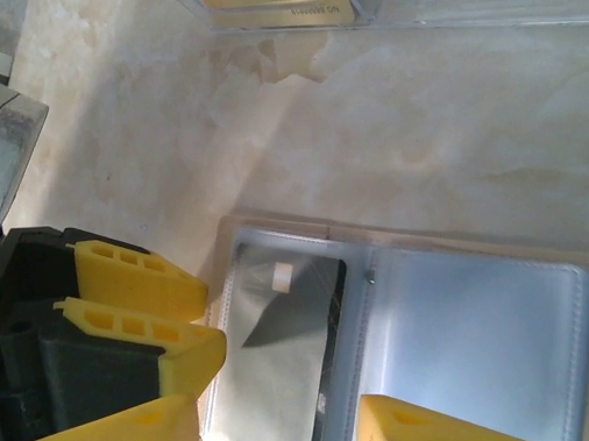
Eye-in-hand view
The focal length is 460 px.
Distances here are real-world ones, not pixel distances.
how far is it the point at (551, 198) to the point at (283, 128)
approx. 11.0 cm
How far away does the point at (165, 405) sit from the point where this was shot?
approx. 8.1 cm
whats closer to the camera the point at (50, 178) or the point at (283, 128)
the point at (283, 128)
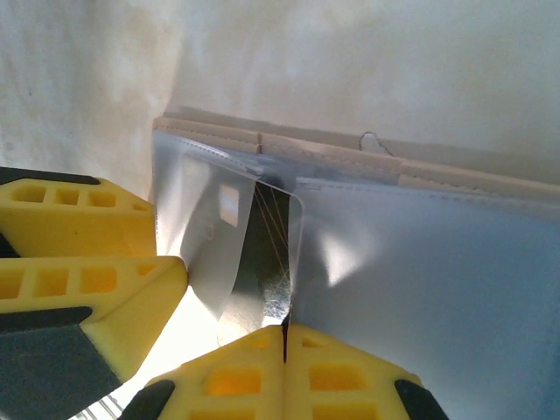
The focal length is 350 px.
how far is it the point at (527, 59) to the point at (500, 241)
approx. 3.5 cm
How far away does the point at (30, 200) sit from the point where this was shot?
approx. 12.9 cm
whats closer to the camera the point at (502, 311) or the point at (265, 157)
the point at (502, 311)
